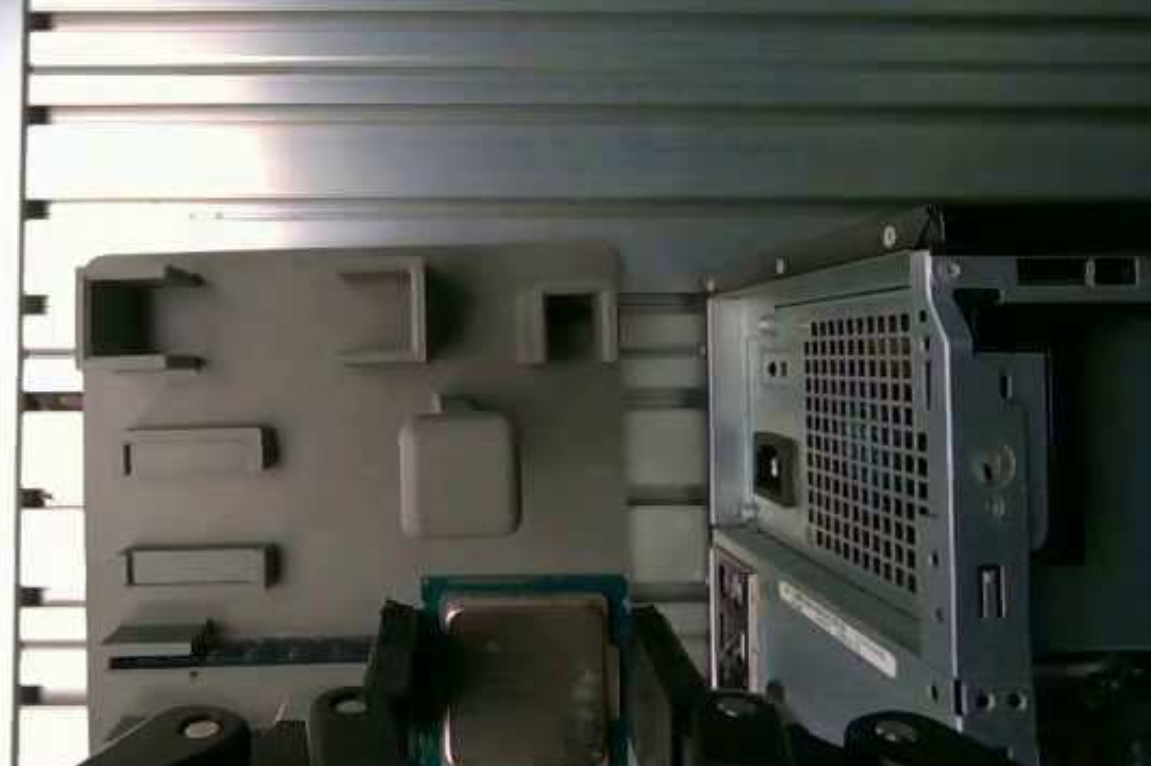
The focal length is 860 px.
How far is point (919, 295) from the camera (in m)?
0.188
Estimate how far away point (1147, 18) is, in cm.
35.3
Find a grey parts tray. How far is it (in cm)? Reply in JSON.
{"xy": [328, 427], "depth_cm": 34.0}
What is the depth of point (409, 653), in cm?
13.3
